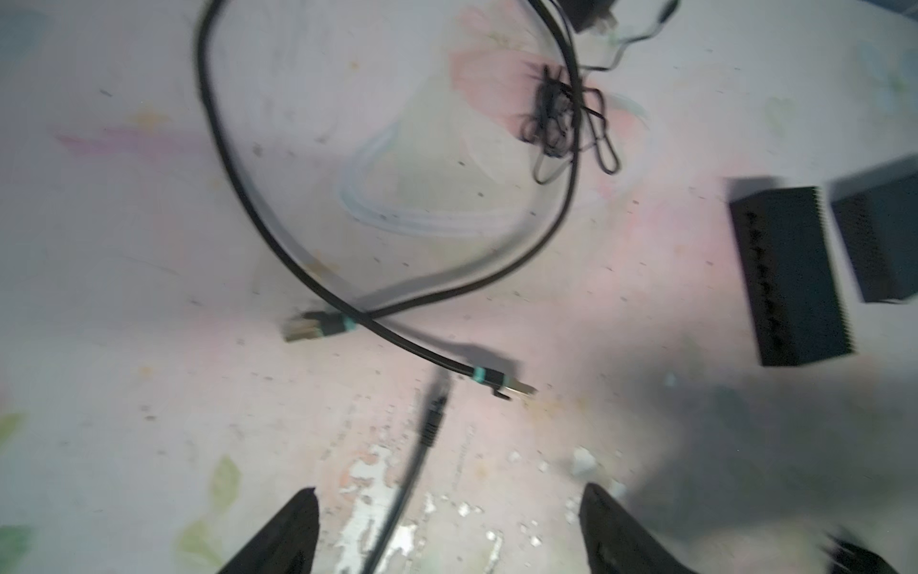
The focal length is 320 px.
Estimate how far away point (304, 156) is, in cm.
22.3
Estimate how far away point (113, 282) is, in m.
0.19
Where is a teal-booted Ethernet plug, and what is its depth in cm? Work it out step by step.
Pixel: (317, 324)
Edges: (282, 329), (353, 319)
Apparent size = sqrt((353 - 282)^2 + (329 - 319)^2) = 72 px
Physical size ≈ 4.7 cm
Depth = focal length * physical size / apparent size = 320 * 4.7 / 72 = 20.9 cm
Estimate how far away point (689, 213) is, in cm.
28.5
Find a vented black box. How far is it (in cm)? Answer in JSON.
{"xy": [801, 329], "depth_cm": 26.4}
